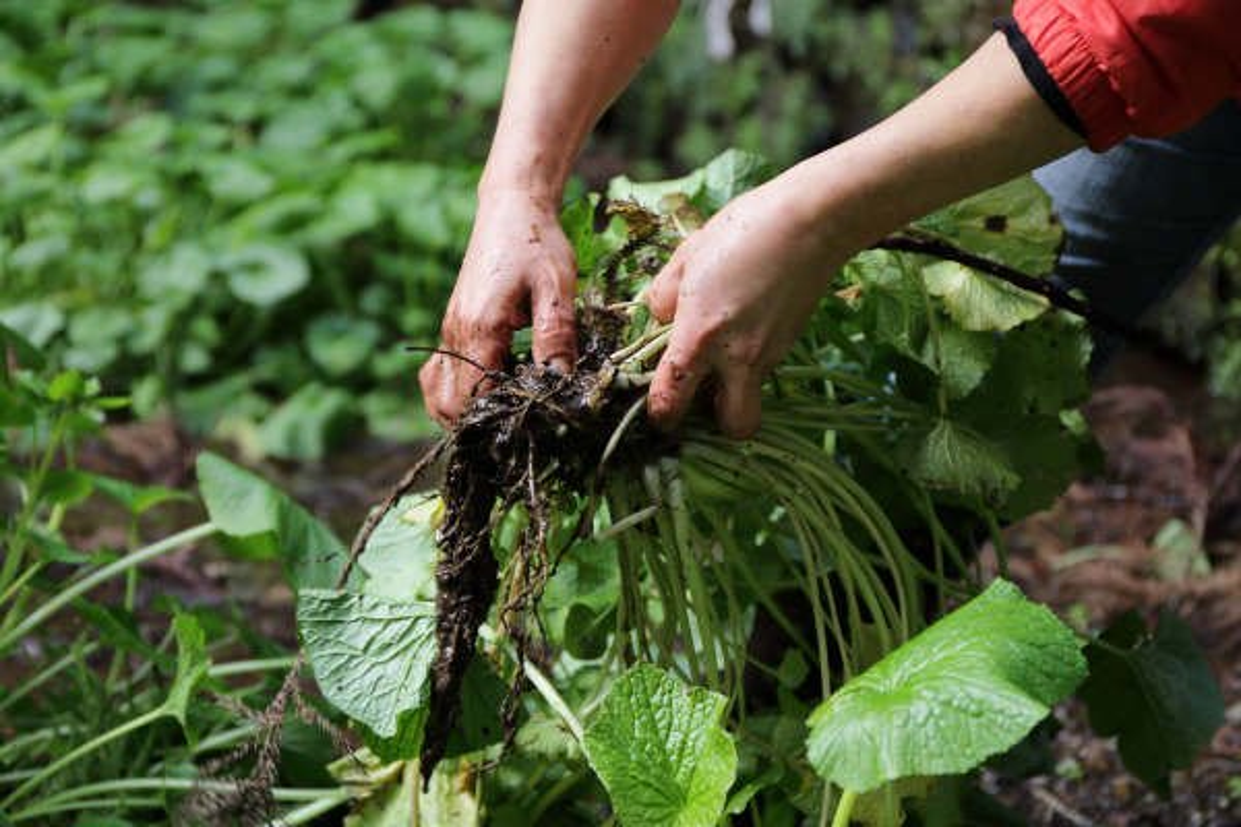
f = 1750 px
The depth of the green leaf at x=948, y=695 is 0.96 m.
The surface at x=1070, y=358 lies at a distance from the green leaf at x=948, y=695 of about 0.38 m.
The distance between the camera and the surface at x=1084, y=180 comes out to 1.32 m.
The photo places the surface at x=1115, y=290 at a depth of 1.37 m.
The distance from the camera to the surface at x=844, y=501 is 1.19 m.
